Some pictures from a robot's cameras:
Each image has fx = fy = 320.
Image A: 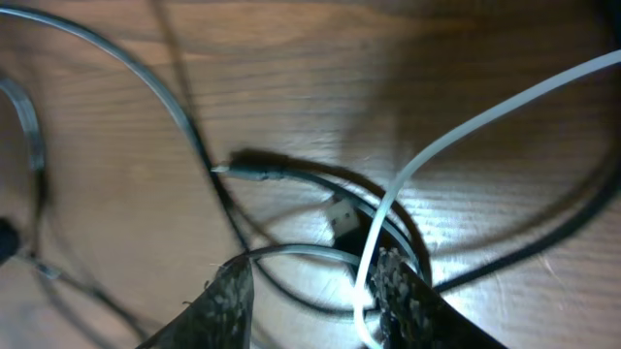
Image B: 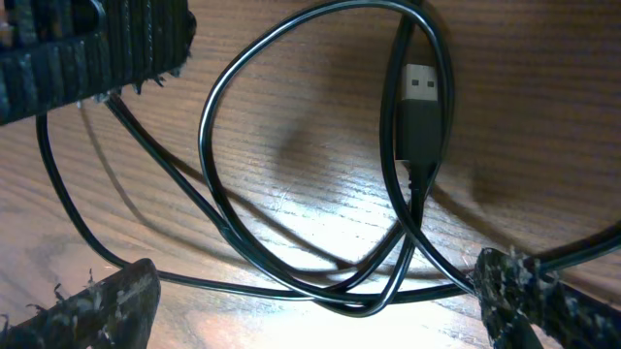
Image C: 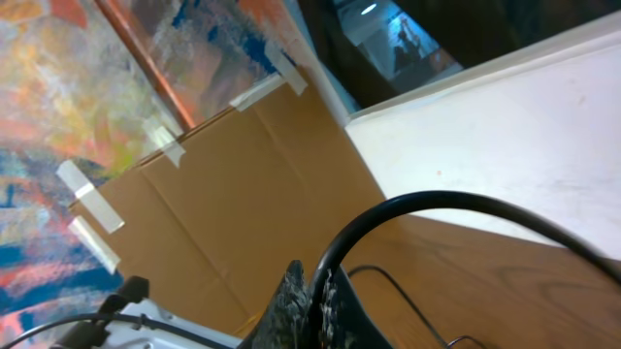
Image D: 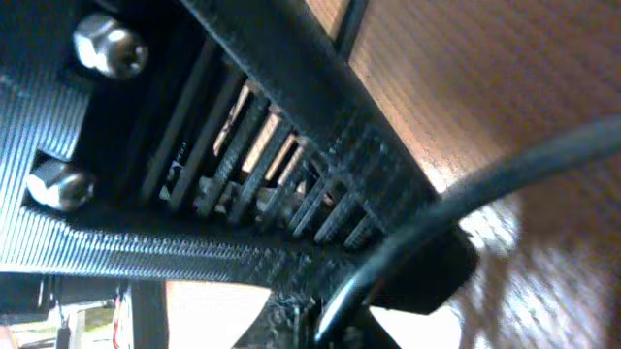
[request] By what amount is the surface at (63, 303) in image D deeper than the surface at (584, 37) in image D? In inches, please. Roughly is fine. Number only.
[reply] 9
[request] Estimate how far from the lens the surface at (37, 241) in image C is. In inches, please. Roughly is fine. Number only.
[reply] 33
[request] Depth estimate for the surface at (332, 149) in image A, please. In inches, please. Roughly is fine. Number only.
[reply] 5
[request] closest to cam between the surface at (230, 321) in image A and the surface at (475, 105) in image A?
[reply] surface at (230, 321) in image A
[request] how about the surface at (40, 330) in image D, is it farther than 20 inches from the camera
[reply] No.
